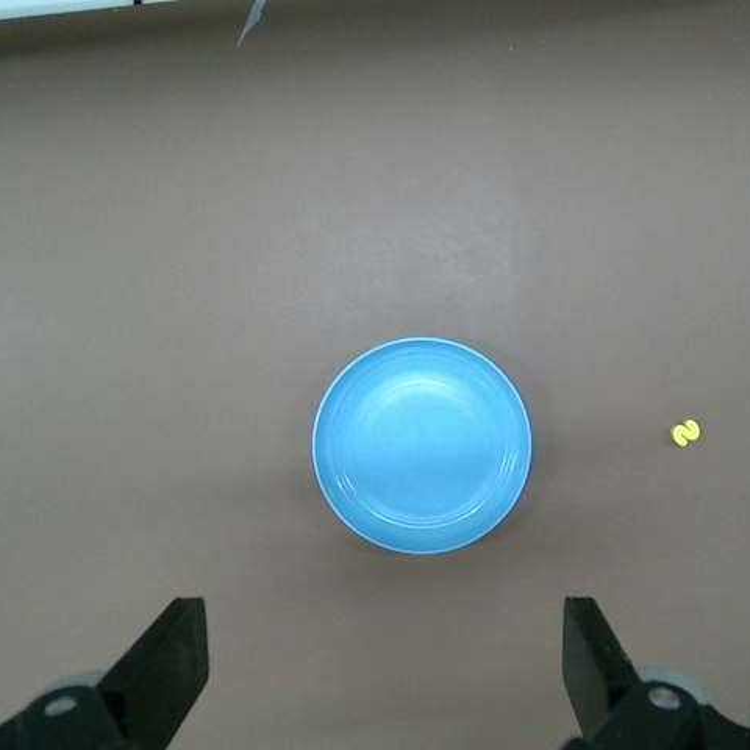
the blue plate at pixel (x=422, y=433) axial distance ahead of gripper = 40 cm
